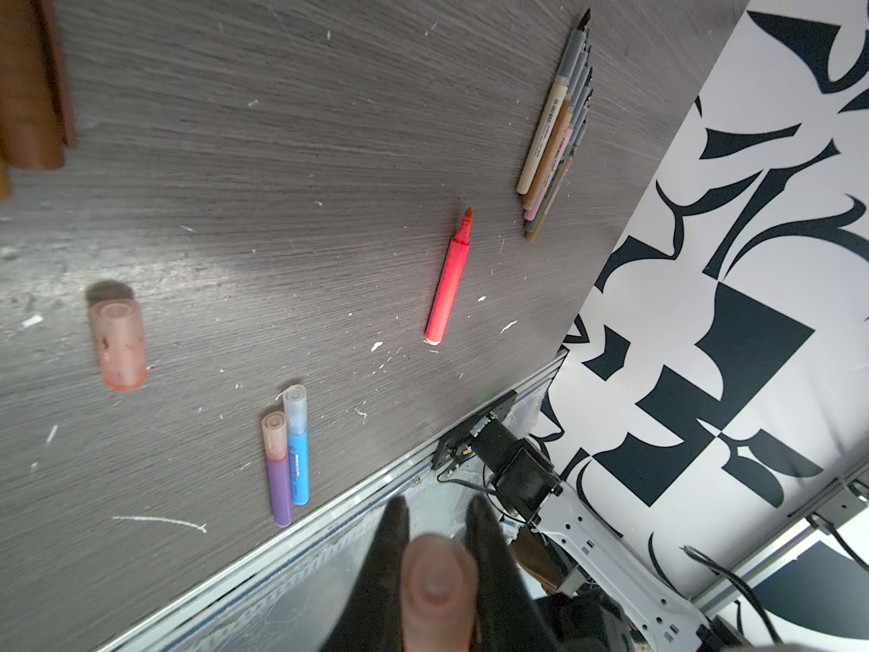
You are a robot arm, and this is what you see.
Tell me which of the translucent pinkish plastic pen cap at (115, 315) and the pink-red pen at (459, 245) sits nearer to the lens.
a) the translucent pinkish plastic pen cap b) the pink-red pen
a)
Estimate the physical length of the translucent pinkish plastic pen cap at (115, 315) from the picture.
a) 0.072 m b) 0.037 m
b)
